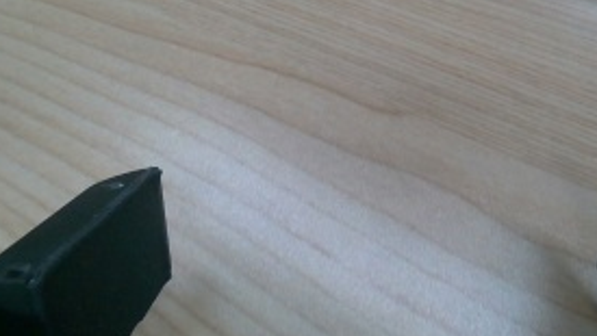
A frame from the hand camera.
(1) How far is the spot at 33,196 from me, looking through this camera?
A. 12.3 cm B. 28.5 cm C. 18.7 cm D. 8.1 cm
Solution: A
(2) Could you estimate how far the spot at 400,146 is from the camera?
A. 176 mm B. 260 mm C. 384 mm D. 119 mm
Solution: D
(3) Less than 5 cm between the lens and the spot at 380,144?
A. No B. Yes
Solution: A
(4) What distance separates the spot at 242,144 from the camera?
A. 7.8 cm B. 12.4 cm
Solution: B
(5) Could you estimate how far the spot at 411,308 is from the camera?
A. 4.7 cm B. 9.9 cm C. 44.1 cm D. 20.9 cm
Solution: B
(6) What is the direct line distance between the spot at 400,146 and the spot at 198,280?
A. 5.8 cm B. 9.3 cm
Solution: A
